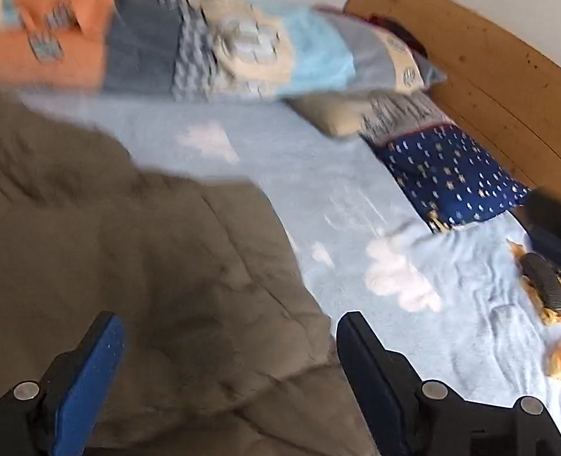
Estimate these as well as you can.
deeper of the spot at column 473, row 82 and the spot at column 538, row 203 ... spot at column 473, row 82
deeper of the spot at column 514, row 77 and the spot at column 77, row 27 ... spot at column 514, row 77
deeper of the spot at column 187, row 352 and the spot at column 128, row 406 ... spot at column 187, row 352
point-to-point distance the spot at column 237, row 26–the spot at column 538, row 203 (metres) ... 0.55
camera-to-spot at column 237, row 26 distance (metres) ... 0.53
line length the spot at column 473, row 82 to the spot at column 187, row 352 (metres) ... 0.98
